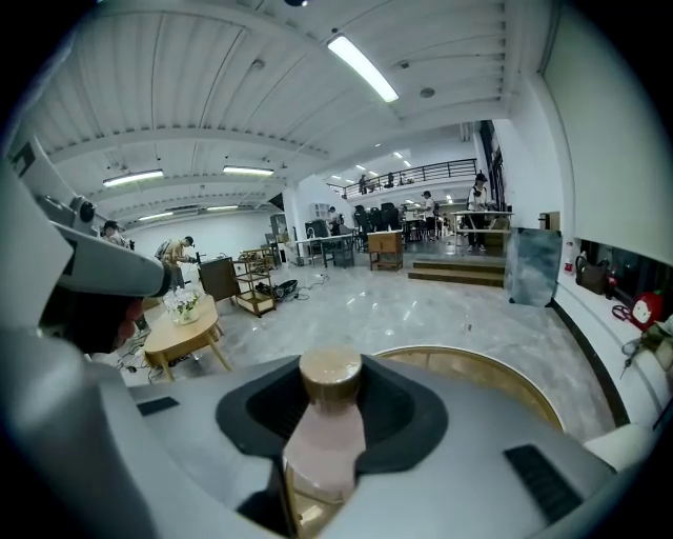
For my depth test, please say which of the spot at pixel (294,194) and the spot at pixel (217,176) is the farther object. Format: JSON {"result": "spot at pixel (294,194)"}
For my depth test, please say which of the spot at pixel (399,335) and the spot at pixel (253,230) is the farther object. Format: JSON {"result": "spot at pixel (253,230)"}
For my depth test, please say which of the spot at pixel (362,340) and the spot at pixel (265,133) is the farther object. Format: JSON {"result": "spot at pixel (265,133)"}
